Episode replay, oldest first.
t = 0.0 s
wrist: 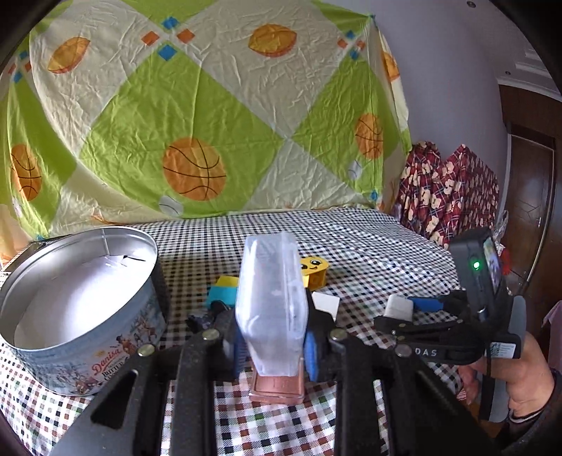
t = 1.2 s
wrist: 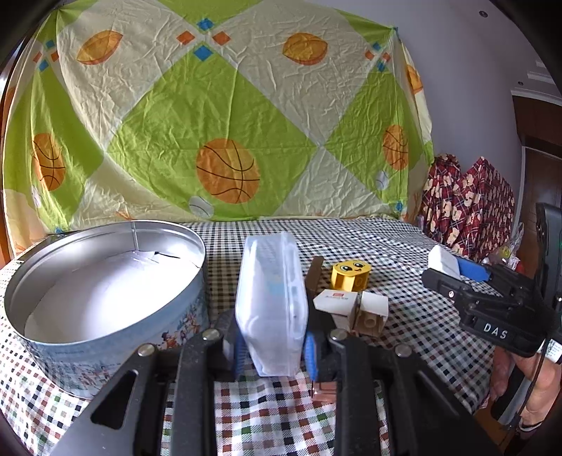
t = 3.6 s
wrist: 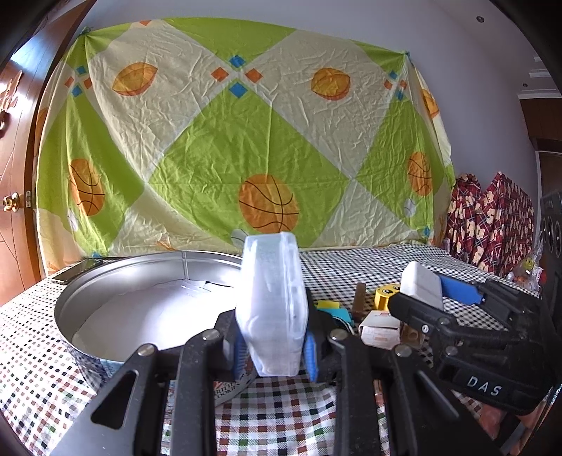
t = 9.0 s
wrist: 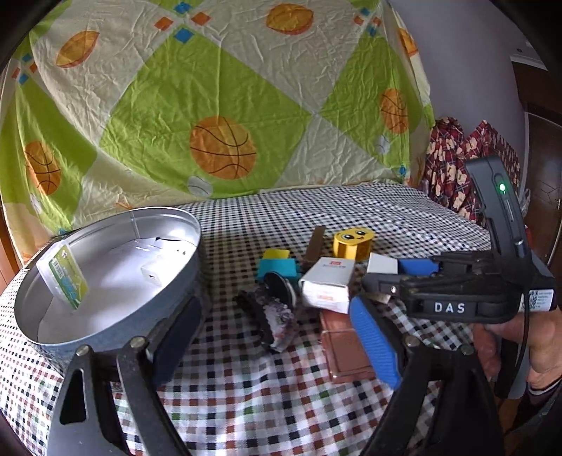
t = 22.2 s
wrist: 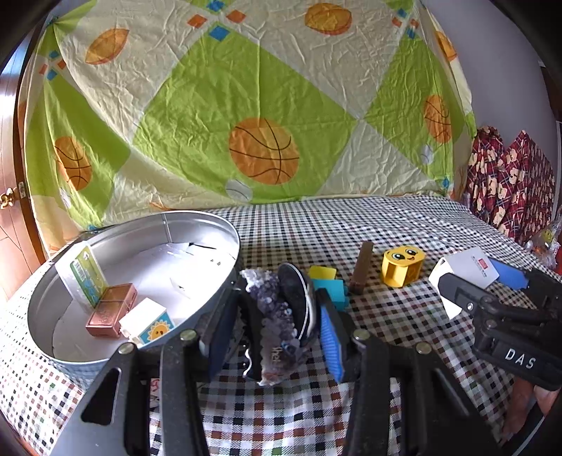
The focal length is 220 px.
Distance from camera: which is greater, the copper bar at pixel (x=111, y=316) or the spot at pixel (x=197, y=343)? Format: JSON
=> {"result": "copper bar at pixel (x=111, y=316)"}
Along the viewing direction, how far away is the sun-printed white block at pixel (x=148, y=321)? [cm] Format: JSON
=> {"result_cm": 14.3}
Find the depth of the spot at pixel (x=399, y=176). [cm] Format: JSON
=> {"result_cm": 50.9}
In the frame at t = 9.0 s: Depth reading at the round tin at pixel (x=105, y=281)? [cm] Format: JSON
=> {"result_cm": 22.3}
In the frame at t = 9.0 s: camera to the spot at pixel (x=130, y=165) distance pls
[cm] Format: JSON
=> {"result_cm": 40.1}
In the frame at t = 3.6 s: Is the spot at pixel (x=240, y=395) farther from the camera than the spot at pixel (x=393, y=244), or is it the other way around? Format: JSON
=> {"result": "spot at pixel (x=393, y=244)"}
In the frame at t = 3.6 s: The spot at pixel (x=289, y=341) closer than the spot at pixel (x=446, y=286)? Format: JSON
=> {"result": true}
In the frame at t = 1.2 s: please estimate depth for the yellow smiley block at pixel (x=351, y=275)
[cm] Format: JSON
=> {"result_cm": 26.0}
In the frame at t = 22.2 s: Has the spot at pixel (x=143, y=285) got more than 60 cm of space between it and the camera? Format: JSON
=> {"result": false}
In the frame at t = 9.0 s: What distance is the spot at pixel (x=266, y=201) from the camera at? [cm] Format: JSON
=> {"result_cm": 49.1}
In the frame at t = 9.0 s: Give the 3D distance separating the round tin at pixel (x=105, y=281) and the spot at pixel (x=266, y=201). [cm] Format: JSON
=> {"result_cm": 37.1}
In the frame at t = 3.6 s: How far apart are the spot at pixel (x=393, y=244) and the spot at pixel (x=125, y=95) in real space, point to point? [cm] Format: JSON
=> {"result_cm": 92.4}
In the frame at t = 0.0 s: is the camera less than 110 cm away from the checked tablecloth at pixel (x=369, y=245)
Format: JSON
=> {"result": true}
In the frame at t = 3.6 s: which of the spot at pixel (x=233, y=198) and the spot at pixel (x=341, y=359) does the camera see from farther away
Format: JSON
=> {"result": "spot at pixel (x=233, y=198)"}
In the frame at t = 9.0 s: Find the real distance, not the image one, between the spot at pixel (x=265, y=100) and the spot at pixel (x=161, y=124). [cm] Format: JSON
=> {"result_cm": 24.4}
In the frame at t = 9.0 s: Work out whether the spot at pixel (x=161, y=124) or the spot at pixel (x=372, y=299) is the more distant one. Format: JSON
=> {"result": "spot at pixel (x=161, y=124)"}
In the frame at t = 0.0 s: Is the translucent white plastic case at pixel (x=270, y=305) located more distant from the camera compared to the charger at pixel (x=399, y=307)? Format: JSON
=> {"result": false}
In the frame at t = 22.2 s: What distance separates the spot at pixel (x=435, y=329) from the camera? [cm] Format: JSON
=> {"result_cm": 15.2}
